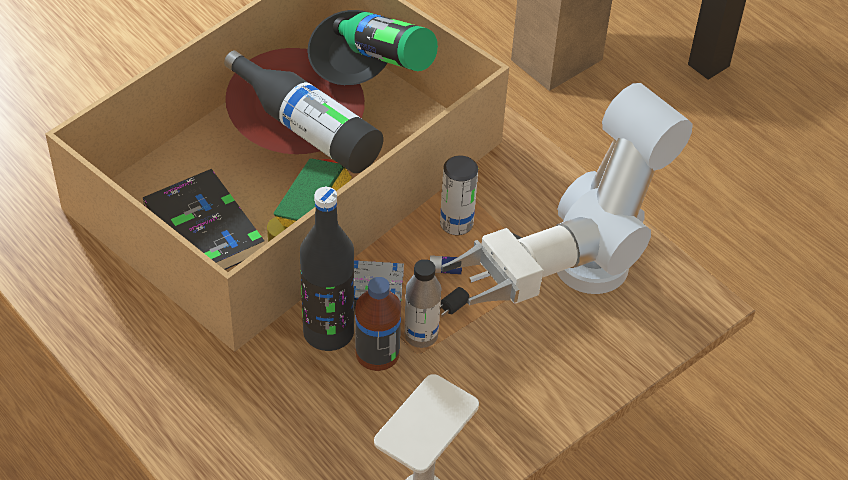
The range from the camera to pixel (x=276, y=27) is 260 cm.
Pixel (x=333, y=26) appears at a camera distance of 254 cm.
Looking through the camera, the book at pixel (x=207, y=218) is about 240 cm away.
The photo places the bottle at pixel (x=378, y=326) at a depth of 218 cm.
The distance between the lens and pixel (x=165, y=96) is 247 cm.
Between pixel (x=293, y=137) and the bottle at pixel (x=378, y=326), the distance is 42 cm.
